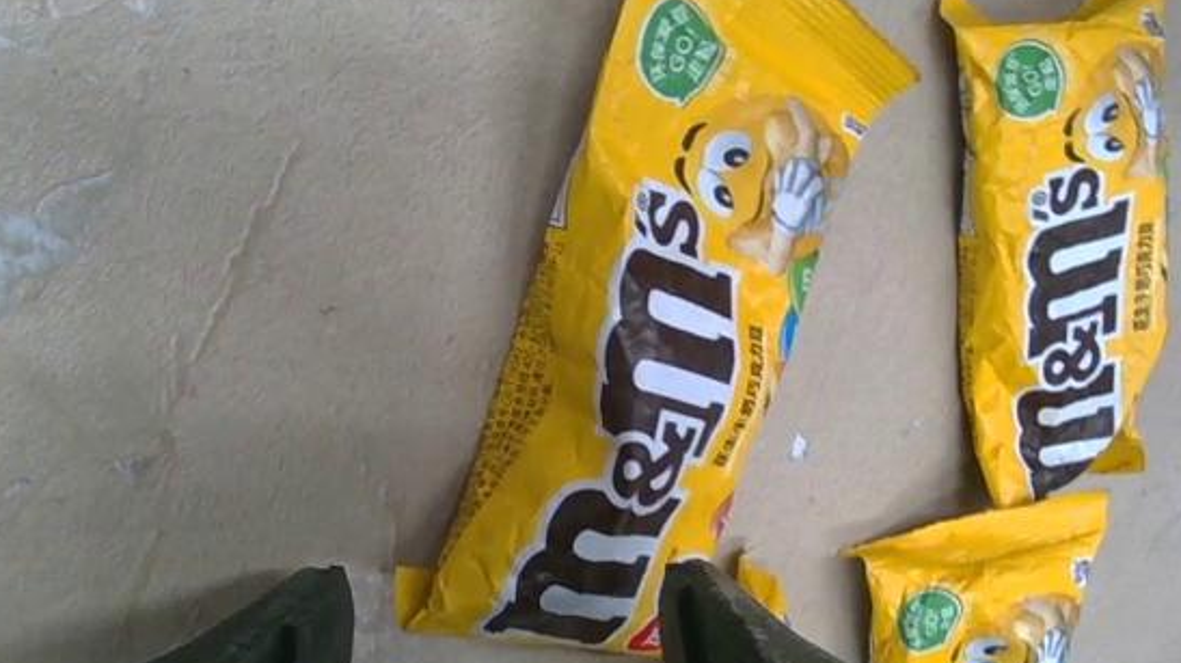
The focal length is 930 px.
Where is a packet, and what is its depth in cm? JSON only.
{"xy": [1061, 229], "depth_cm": 20.3}
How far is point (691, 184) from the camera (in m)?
0.152
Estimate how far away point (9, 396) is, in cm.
12.7
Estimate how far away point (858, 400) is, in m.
0.212
